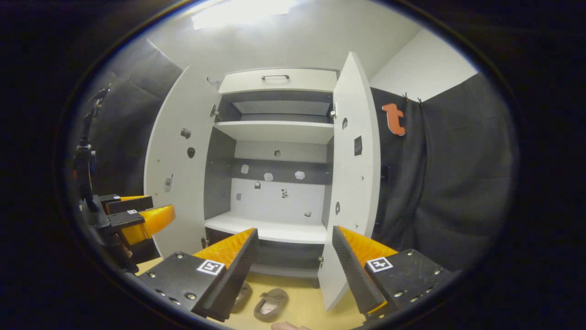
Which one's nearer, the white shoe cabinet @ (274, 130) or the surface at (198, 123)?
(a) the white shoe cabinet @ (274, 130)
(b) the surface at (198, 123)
b
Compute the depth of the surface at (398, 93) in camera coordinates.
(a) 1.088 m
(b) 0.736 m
a
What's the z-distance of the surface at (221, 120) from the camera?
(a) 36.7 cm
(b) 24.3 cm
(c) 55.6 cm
c
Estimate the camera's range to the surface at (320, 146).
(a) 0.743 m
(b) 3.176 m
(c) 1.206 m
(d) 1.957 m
a
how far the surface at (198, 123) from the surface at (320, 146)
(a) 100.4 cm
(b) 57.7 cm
b
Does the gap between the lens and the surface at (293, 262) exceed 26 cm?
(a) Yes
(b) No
a
